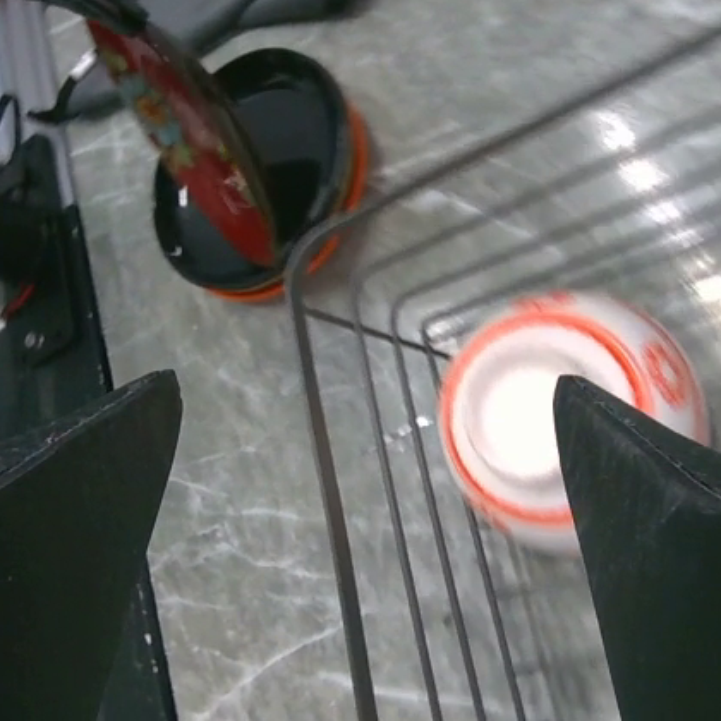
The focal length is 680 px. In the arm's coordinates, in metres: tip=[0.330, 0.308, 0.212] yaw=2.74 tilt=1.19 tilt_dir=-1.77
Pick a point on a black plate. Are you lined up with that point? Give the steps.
Black plate: at (289, 102)
Where the gripper would land if lowered straight down: (520, 429)
Error right in the image ≈ -0.144 m
Error up in the image ≈ 0.202 m
Image right, in the arm's axes = (cos(yaw), sin(yaw)) = (cos(2.74), sin(2.74)) = (-0.920, 0.391)
Image up, in the arm's axes = (-sin(yaw), cos(yaw)) = (-0.391, -0.920)
Move = error right * image right + error up * image up = -0.144 * (-0.920, 0.391) + 0.202 * (-0.391, -0.920) = (0.053, -0.242) m
Target = tip + move = (0.330, 0.308) + (0.053, -0.242) = (0.383, 0.066) m
Length of the move = sqrt(0.053^2 + (-0.242)^2) = 0.248 m
Lined up (within 0.02 m)? 0.248 >= 0.02, so no
